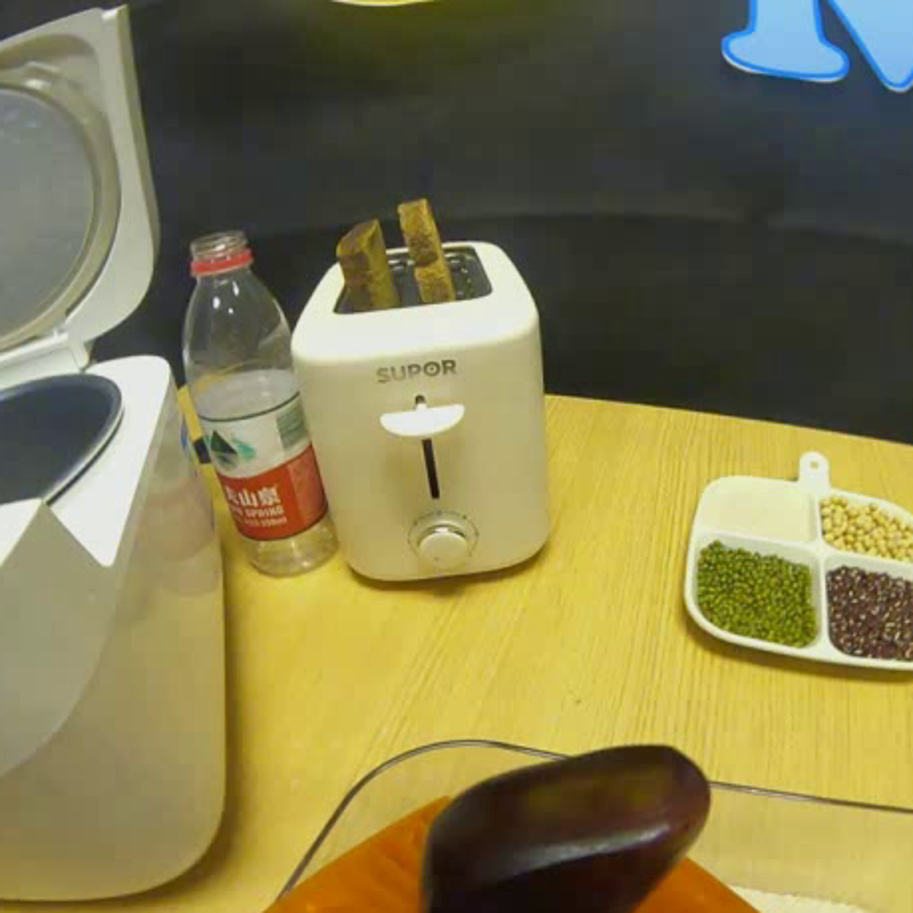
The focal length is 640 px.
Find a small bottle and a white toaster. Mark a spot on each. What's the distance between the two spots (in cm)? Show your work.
Small bottle: at (235, 343), depth: about 28.1 cm
White toaster: at (422, 368), depth: about 26.9 cm
Offset across the image: about 9.9 cm
Depth offset = 28.1 - 26.9 = 1.2 cm
Distance = sqrt(offset across the image^2 + depth offset^2) = sqrt(9.9^2 + 1.2^2) = 10.0 cm
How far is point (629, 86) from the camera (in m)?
0.398
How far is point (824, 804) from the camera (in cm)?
23.0
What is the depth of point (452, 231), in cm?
51.4
